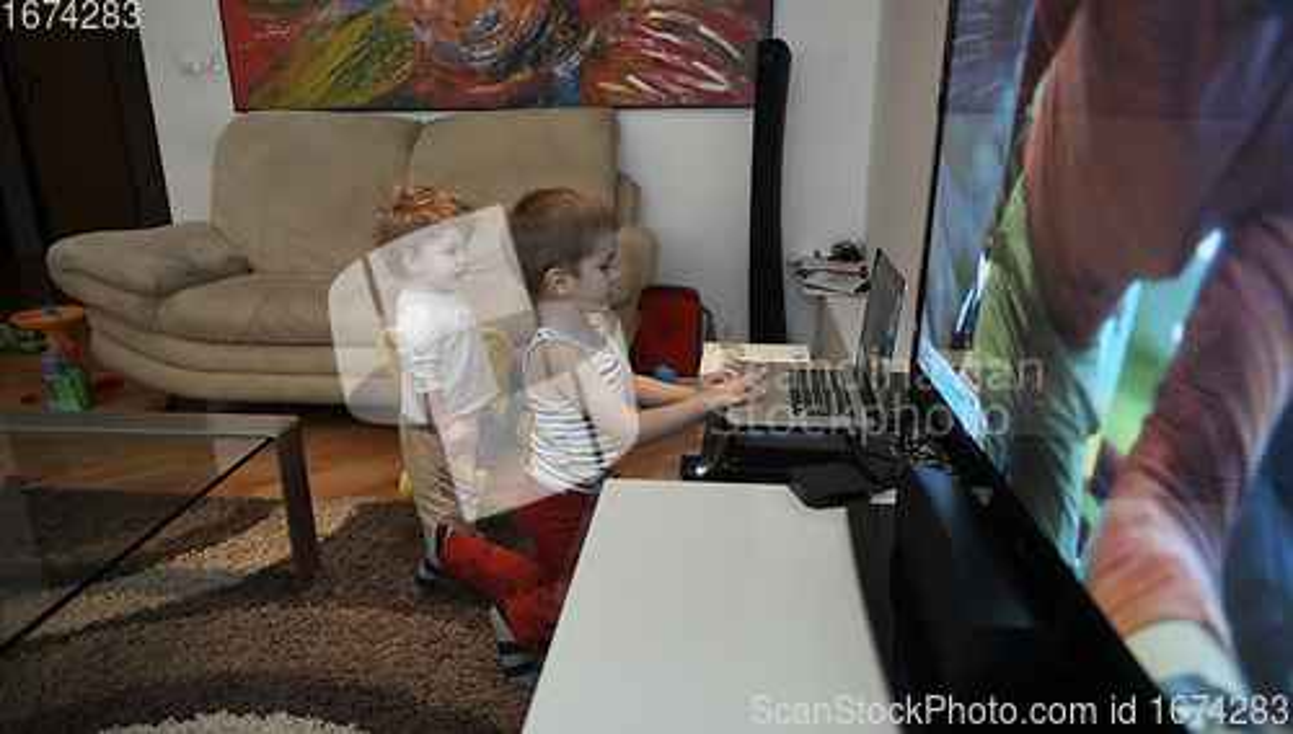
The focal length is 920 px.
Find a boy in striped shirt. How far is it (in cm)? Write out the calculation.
Pixel: (570, 417)
Endpoints: (518, 681), (611, 210)
Apparent size = √((611 - 518)² + (681 - 210)²) = 480 px
Real size ≈ 80.5 cm
Distance from the camera = focal length × real size / apparent size = 920 × 80.5 / 480 = 154.3 cm
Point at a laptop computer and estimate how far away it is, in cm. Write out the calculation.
Pixel: (826, 381)
Endpoints: (743, 430), (906, 293)
Apparent size = √((906 - 743)² + (430 - 293)²) = 213 px
Real size ≈ 34.9 cm
Distance from the camera = focal length × real size / apparent size = 920 × 34.9 / 213 = 150.7 cm
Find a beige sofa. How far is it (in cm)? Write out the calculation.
Pixel: (316, 233)
Endpoints: (89, 321), (616, 146)
Apparent size = √((616 - 89)² + (321 - 146)²) = 555 px
Real size ≈ 179.2 cm
Distance from the camera = focal length × real size / apparent size = 920 × 179.2 / 555 = 297.1 cm
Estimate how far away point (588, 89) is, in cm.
318.4
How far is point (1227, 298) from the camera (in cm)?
67.3
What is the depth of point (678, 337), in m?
3.08
